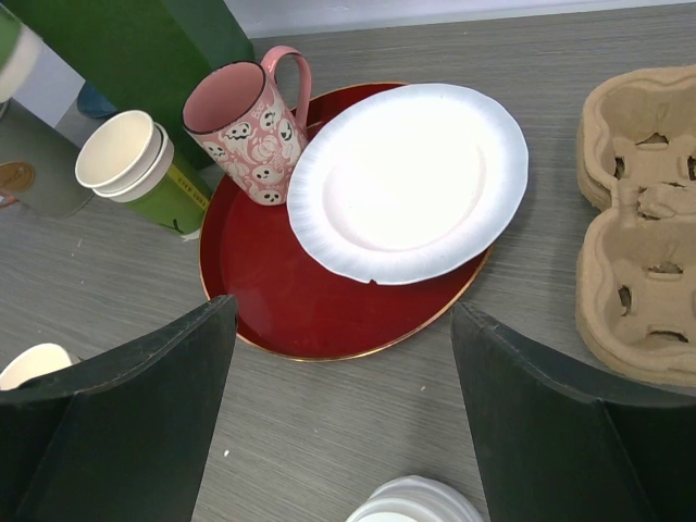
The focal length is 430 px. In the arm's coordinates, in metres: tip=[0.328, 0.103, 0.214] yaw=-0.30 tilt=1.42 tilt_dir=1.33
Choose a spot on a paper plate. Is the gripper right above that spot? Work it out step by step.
Paper plate: pixel (409, 184)
Going straight down, the gripper lands at: (437, 416)
Gap right in the picture ≈ -0.002 m
Gap up in the picture ≈ 0.197 m
Picture right, in the arm's axes = (cos(yaw), sin(yaw)) = (cos(-0.30), sin(-0.30)) = (0.955, -0.296)
Picture up, in the arm's axes = (-sin(yaw), cos(yaw)) = (0.296, 0.955)
Move = gap right × picture right + gap up × picture up = -0.002 × (0.955, -0.296) + 0.197 × (0.296, 0.955) = (0.056, 0.189) m
Target = tip + move = (0.328, 0.103) + (0.056, 0.189) = (0.384, 0.292) m
Length of the move = √(0.056² + 0.189²) = 0.197 m
Lined up (within 0.02 m)? 0.197 ≥ 0.02, so no
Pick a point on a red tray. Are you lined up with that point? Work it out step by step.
Red tray: pixel (302, 312)
Going straight down, the gripper lands at: (437, 416)
Gap right in the picture ≈ -0.111 m
Gap up in the picture ≈ 0.094 m
Picture right, in the arm's axes = (cos(yaw), sin(yaw)) = (cos(-0.30), sin(-0.30)) = (0.955, -0.296)
Picture up, in the arm's axes = (-sin(yaw), cos(yaw)) = (0.296, 0.955)
Move = gap right × picture right + gap up × picture up = -0.111 × (0.955, -0.296) + 0.094 × (0.296, 0.955) = (-0.078, 0.123) m
Target = tip + move = (0.328, 0.103) + (-0.078, 0.123) = (0.250, 0.226) m
Length of the move = √((-0.078)² + 0.123²) = 0.146 m
Lined up (within 0.02 m)? 0.146 ≥ 0.02, so no
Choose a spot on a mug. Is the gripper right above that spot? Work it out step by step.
Mug: pixel (243, 86)
Going straight down, the gripper lands at: (437, 416)
Gap right in the picture ≈ -0.131 m
Gap up in the picture ≈ 0.275 m
Picture right, in the arm's axes = (cos(yaw), sin(yaw)) = (cos(-0.30), sin(-0.30)) = (0.955, -0.296)
Picture up, in the arm's axes = (-sin(yaw), cos(yaw)) = (0.296, 0.955)
Move = gap right × picture right + gap up × picture up = -0.131 × (0.955, -0.296) + 0.275 × (0.296, 0.955) = (-0.044, 0.301) m
Target = tip + move = (0.328, 0.103) + (-0.044, 0.301) = (0.284, 0.404) m
Length of the move = √((-0.044)² + 0.301²) = 0.304 m
Lined up (within 0.02 m)? 0.304 ≥ 0.02, so no
